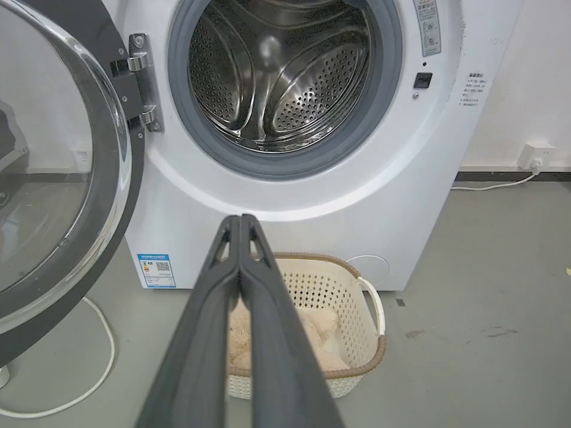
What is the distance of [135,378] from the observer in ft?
1.69

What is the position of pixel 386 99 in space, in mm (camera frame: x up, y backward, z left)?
(173, -454, -152)

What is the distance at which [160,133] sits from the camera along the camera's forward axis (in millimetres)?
451

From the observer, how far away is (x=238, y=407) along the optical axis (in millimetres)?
481

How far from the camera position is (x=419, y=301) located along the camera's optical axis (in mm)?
722

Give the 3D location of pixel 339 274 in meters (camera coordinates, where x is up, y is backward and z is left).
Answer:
(-0.121, -0.598, -0.104)

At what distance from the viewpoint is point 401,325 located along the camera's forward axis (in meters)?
0.67

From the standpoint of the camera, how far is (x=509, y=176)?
1.18 meters

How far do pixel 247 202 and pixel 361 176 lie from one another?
0.682 ft

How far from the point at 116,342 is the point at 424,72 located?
2.417 ft

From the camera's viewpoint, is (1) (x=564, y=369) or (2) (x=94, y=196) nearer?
(2) (x=94, y=196)

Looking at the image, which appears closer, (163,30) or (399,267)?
(163,30)

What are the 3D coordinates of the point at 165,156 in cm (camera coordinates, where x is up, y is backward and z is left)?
(9.7, -47.3, 20.4)

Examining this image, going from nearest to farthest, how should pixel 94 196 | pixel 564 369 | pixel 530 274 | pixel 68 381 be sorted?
pixel 94 196 → pixel 68 381 → pixel 564 369 → pixel 530 274

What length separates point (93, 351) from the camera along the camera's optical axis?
1.800ft

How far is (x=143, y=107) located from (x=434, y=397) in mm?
688

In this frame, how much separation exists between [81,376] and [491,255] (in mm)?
1033

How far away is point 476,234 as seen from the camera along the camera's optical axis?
934 mm

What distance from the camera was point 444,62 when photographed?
16.78 inches

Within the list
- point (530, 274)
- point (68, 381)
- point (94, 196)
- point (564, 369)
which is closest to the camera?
point (94, 196)

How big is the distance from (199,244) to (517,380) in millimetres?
659

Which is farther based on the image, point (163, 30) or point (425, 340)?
point (425, 340)

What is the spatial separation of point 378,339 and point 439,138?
321mm
